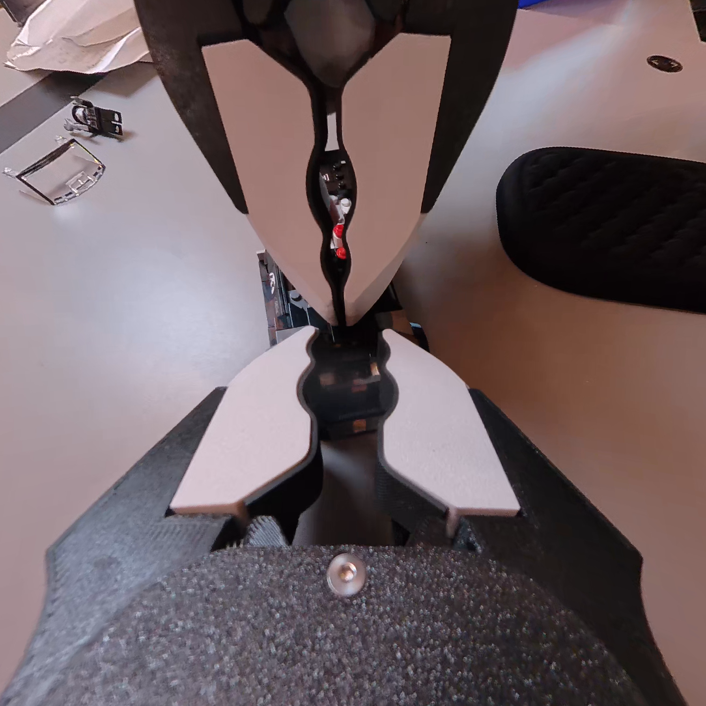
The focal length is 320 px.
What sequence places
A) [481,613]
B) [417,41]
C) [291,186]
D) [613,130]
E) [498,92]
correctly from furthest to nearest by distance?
[498,92] → [613,130] → [291,186] → [417,41] → [481,613]

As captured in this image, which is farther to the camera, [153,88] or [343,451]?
[153,88]

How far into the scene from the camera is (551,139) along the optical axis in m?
0.274

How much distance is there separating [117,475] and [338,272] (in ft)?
0.448

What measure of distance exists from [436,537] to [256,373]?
0.066m

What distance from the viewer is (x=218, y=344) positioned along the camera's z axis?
17.7 cm

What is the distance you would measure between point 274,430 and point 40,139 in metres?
0.342

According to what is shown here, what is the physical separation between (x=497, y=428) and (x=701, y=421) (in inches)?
6.63

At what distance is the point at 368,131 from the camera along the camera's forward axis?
0.090m

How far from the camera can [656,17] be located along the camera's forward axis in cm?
39.4

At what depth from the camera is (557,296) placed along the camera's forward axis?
0.199m

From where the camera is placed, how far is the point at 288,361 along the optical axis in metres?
0.104

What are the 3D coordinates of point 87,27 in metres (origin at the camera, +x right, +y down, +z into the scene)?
(-0.226, -0.276, 0.274)

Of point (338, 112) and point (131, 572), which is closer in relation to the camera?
point (131, 572)

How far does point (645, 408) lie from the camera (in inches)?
6.59

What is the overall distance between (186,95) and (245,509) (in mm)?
107

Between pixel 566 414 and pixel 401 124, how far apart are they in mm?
157

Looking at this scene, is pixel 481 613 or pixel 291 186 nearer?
pixel 481 613

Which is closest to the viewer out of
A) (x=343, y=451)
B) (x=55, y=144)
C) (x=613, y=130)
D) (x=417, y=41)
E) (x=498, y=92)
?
(x=417, y=41)

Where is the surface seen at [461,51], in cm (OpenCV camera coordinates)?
(2.7, -7.3, 7.9)

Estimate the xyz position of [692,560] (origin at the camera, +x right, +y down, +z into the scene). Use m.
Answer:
(0.148, 0.091, 0.137)

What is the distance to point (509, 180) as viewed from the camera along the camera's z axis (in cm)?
22.6

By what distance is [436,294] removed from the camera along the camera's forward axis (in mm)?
197
